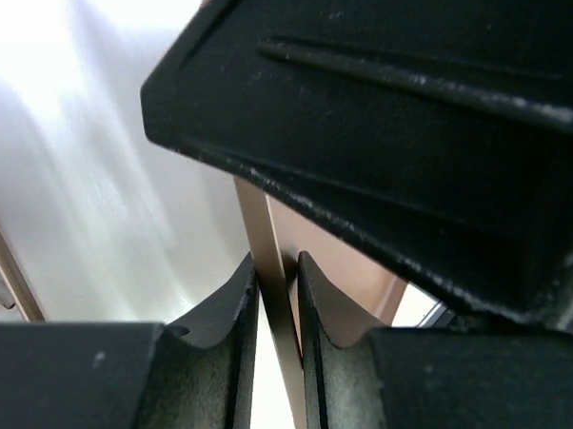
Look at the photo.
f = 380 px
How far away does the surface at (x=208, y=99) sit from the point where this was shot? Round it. About 7 cm from the camera.
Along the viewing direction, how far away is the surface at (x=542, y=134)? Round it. It's 4 cm away.
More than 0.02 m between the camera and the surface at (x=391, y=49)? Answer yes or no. yes
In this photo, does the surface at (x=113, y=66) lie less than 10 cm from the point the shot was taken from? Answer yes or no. no
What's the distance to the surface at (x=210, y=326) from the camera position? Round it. The depth is 8 cm.
